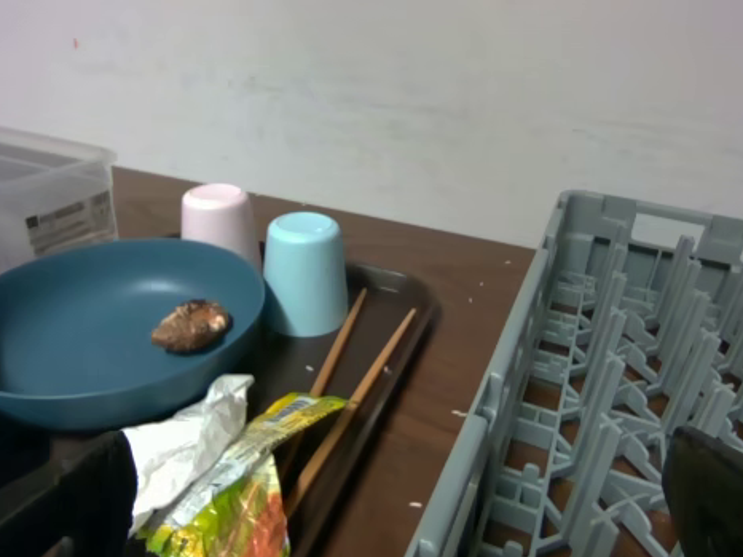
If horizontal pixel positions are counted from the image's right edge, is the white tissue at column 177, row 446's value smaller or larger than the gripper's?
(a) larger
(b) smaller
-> (a) larger
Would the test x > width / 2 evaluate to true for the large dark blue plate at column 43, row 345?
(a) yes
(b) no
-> (b) no
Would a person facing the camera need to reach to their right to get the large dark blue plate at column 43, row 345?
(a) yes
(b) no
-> (a) yes
